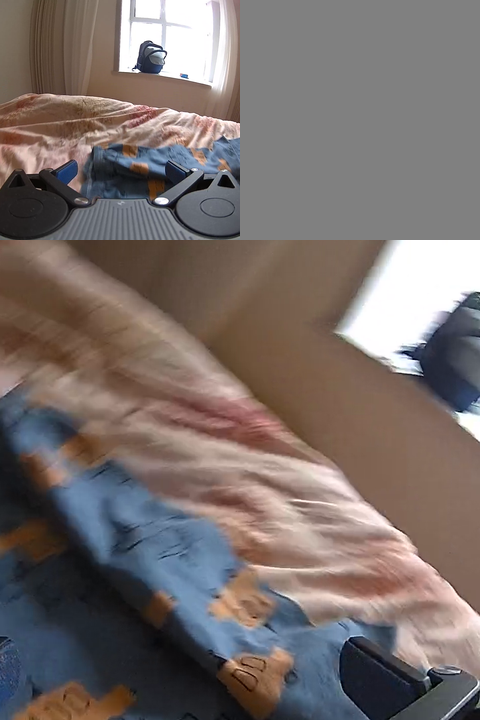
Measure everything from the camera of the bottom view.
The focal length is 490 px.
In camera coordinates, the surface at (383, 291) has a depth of 174 centimeters.
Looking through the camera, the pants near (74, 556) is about 35 centimeters away.
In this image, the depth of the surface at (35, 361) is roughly 54 centimeters.
